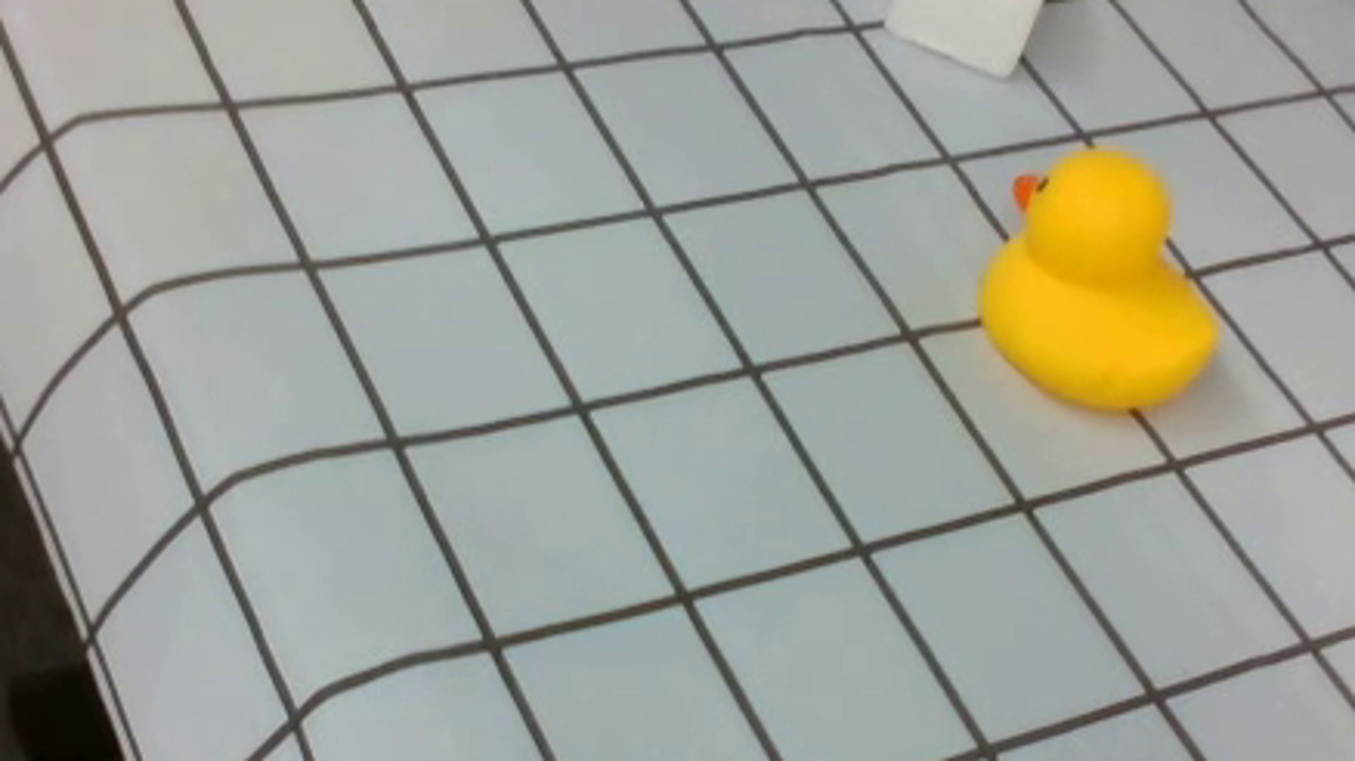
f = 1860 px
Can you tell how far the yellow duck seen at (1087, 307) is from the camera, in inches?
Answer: 15.4 in
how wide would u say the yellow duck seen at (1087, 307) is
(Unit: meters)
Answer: 0.039 m
